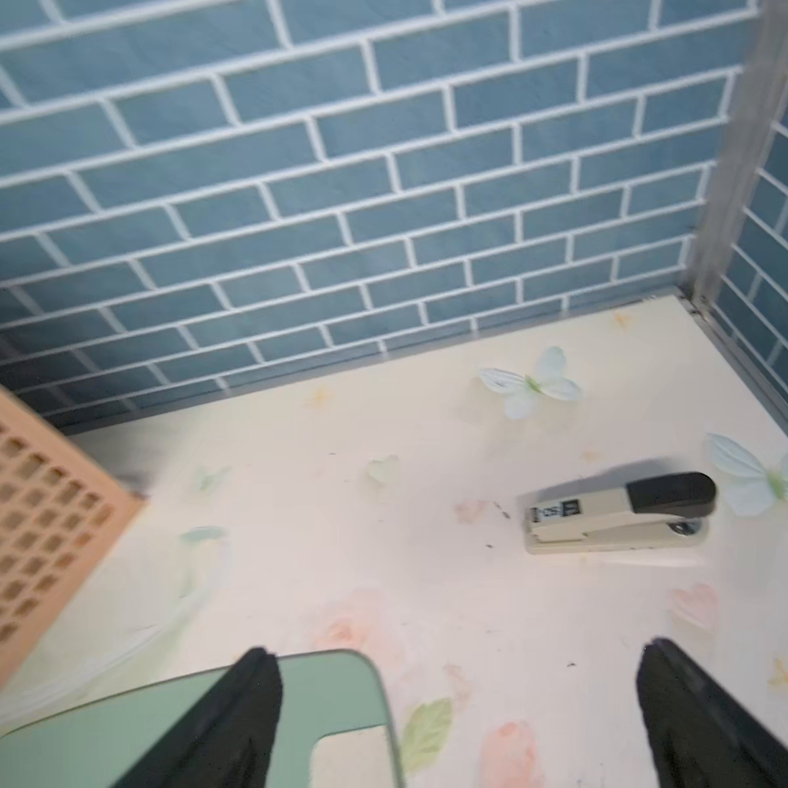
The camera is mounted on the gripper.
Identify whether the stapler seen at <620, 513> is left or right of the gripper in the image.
right

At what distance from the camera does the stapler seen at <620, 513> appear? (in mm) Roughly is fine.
353 millimetres

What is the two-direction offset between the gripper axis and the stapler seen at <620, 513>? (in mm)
136 millimetres right, 145 millimetres down

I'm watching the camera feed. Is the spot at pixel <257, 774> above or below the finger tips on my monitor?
below

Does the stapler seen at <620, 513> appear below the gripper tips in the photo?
no

